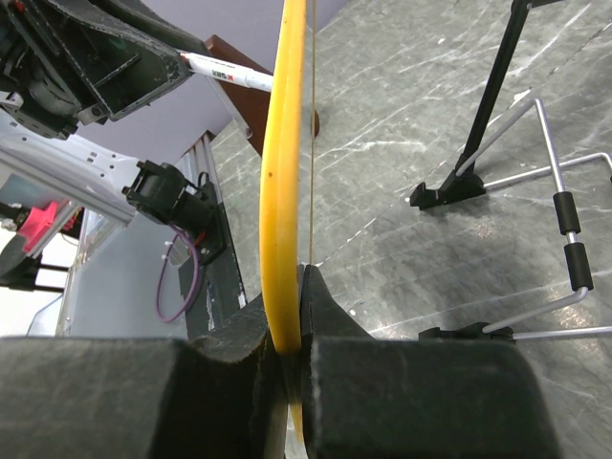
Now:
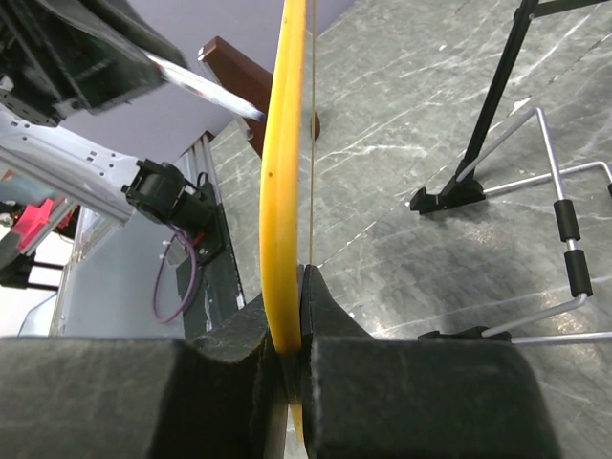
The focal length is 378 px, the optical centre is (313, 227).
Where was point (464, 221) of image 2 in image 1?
[464, 216]
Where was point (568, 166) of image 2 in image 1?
[569, 158]
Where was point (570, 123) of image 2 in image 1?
[571, 115]
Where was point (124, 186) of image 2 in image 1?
[125, 188]
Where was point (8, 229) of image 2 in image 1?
[13, 232]
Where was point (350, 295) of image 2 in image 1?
[351, 292]
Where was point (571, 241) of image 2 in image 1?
[571, 234]
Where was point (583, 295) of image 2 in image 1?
[584, 289]
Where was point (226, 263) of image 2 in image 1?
[227, 262]
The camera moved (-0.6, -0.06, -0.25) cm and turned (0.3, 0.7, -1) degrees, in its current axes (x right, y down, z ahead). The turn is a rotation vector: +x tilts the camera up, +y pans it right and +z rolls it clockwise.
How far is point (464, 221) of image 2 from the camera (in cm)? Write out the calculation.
Match in image 1: (464, 216)
Lens distortion: small
Corrected for the turn = (464, 216) rotated by (-0.3, -0.7, 1) degrees = (459, 221)
Disparity in x = 459 - 464 = -5 px, too small to triangulate
Estimated depth ~ 38.3 cm
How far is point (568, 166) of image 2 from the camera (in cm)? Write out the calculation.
Match in image 1: (569, 158)
Lens distortion: small
Corrected for the turn = (569, 158) rotated by (-0.3, -0.7, 1) degrees = (563, 165)
Disparity in x = 563 - 568 = -5 px, too small to triangulate
Estimated depth ~ 34.5 cm
